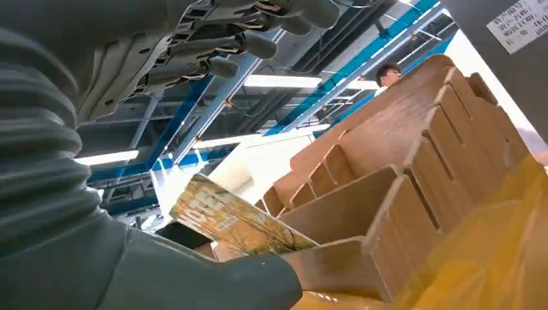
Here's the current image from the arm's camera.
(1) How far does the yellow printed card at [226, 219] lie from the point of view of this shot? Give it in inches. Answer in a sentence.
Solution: Its depth is about 4.2 inches.
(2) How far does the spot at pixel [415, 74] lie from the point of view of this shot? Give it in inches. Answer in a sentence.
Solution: Its depth is about 6.9 inches.
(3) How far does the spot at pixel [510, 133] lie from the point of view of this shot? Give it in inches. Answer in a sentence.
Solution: Its depth is about 5.7 inches.
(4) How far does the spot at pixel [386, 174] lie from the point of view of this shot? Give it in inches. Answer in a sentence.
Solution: Its depth is about 3.6 inches.
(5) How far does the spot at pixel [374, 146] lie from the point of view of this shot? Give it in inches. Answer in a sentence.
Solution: Its depth is about 7.7 inches.
